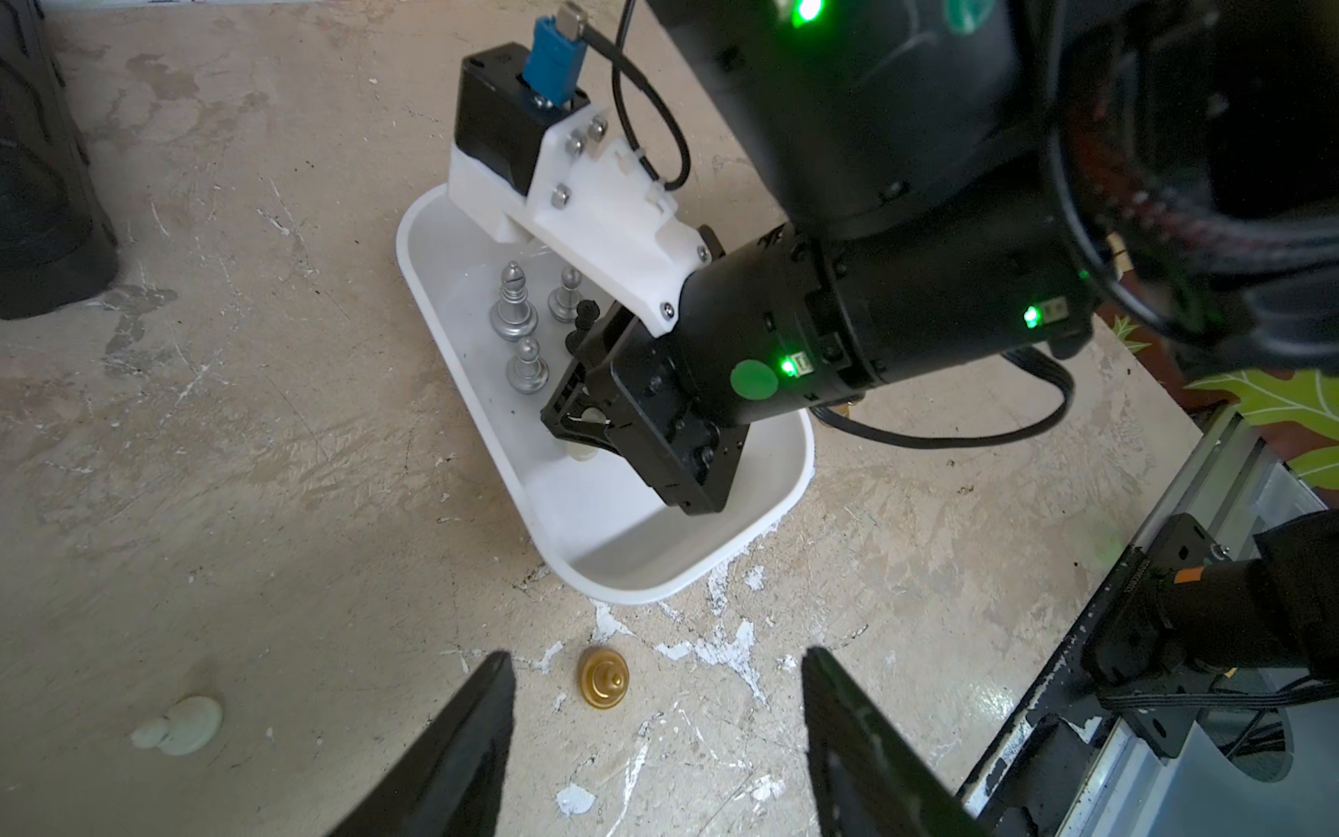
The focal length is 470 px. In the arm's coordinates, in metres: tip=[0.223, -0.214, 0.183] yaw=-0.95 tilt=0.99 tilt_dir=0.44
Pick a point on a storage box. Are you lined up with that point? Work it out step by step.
Storage box: at (630, 591)
Where the gripper would land if lowered straight down: (577, 679)
Offset right in the picture ~ 0.014 m
Offset up in the picture ~ 0.032 m
Picture right, in the arm's axes = (cos(yaw), sin(yaw)) = (cos(-0.95), sin(-0.95)) = (0.582, -0.813)
Picture up, in the arm's axes = (-sin(yaw), cos(yaw)) = (0.813, 0.582)
Move = offset right * picture right + offset up * picture up = 0.014 * (0.582, -0.813) + 0.032 * (0.813, 0.582) = (0.034, 0.007) m
Target = tip + move = (0.223, -0.214) + (0.034, 0.007) = (0.257, -0.207) m
Length of the move = sqrt(0.034**2 + 0.007**2) = 0.035 m
Lined up (within 0.02 m)? 0.035 >= 0.02, so no
